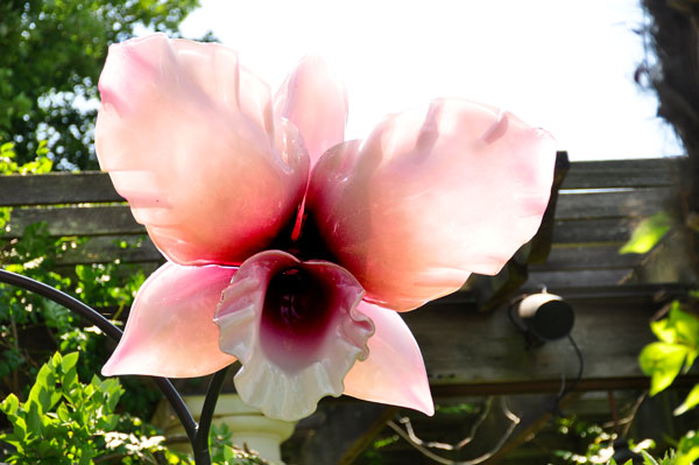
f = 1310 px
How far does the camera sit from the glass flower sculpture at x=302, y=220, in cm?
That's 209.6 centimeters.
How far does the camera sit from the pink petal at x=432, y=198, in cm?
That's 200.1 centimeters.
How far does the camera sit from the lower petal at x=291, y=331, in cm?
That's 201.6 centimeters.
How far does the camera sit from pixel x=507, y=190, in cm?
That's 199.1 centimeters.
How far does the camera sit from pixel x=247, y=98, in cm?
That's 197.7 centimeters.
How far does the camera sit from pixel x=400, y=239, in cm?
That's 203.3 centimeters.
